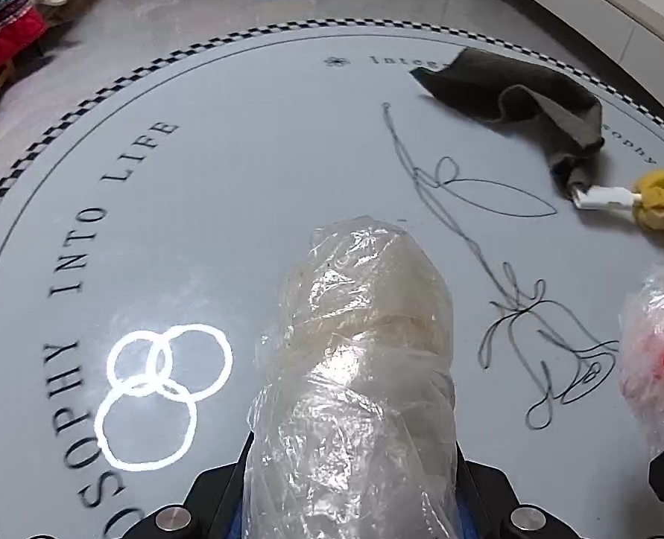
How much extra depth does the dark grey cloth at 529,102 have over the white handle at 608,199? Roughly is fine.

About 5cm

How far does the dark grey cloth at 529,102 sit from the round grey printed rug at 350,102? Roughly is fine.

About 16cm

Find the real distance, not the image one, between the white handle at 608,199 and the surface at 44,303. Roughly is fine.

About 40cm

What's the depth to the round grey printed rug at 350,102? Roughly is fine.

About 39cm

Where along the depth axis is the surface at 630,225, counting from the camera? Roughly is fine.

About 32cm

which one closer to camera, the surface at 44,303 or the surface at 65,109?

The surface at 44,303

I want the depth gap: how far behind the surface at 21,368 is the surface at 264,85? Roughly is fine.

About 19cm

